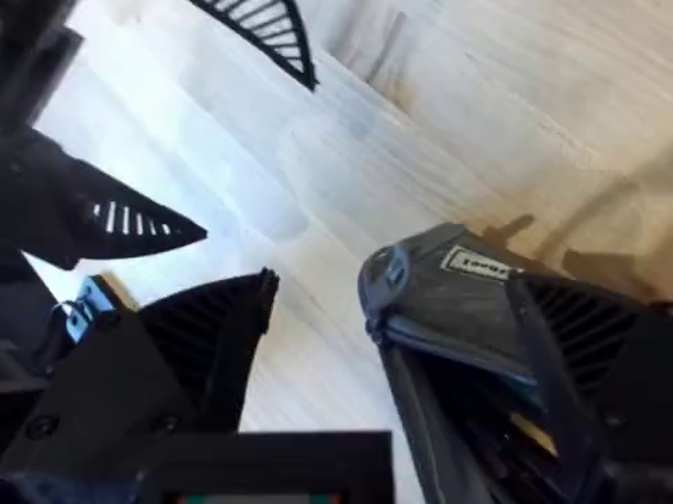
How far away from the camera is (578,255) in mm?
258

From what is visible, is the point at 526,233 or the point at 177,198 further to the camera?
the point at 177,198

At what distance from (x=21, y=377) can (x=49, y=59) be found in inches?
9.26

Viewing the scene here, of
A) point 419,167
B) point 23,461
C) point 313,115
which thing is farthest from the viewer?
point 313,115

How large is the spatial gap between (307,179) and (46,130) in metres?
0.314

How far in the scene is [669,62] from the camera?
0.227 metres

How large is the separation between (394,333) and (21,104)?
0.191 meters

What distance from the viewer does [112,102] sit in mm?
458

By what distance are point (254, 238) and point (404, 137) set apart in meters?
0.139

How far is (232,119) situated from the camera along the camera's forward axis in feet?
1.258

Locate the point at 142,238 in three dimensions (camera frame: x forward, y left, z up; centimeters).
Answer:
(27.6, 9.9, 0.7)

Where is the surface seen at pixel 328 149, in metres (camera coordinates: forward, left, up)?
(0.339, 0.005, 0.068)

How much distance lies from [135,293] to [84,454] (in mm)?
377

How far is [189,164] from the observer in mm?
413

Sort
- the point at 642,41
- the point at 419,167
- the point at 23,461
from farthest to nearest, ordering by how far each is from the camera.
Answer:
1. the point at 419,167
2. the point at 642,41
3. the point at 23,461

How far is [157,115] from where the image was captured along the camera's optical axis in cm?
42.8

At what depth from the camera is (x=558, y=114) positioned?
0.257 meters

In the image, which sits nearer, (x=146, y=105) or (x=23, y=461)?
(x=23, y=461)

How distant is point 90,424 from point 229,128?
299 millimetres

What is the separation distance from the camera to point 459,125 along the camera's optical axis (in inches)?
11.34

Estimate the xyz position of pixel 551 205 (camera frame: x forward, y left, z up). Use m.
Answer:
(0.263, -0.115, 0.025)

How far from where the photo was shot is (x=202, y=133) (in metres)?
0.402

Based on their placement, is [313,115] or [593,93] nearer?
[593,93]
